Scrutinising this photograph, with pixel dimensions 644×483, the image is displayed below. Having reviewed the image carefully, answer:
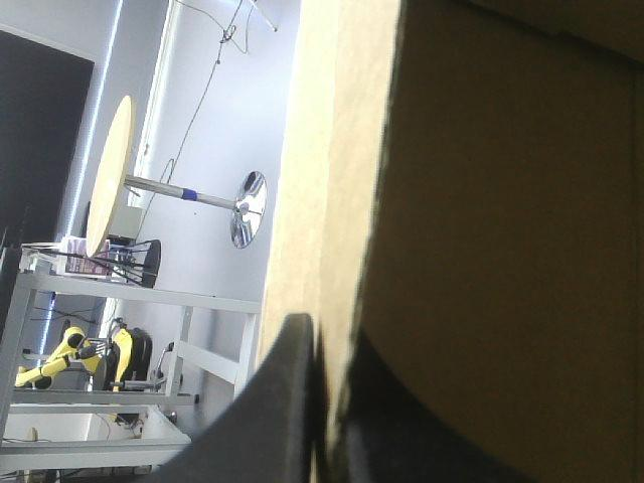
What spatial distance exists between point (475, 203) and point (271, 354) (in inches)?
2.12

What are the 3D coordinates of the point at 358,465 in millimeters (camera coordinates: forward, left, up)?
(61, -5, -30)

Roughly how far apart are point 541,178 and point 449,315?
0.04 m

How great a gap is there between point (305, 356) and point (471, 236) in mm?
44

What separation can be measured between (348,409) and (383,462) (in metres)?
0.02

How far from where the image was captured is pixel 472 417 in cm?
10.5

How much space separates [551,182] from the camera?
0.379ft

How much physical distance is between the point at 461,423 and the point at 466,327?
2.0 cm

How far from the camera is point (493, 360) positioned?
106 mm

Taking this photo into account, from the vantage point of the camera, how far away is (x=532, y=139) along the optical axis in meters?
0.12

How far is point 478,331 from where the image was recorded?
0.348 ft

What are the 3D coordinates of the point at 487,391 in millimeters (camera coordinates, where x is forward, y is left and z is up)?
(106, -36, -37)

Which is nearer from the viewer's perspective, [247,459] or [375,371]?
[247,459]

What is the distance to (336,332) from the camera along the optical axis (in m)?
0.09

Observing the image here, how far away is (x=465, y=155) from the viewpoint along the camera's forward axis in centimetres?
10.9

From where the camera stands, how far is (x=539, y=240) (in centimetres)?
11.3

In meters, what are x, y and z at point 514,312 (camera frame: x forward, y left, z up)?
(0.109, -0.043, -0.021)

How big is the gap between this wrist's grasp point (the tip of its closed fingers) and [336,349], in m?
0.03

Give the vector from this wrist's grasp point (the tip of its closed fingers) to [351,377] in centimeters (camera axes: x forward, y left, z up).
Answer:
(-3.4, -0.4, 0.4)

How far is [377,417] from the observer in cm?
7.4

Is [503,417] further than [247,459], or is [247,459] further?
[503,417]

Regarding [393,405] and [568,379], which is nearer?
[393,405]
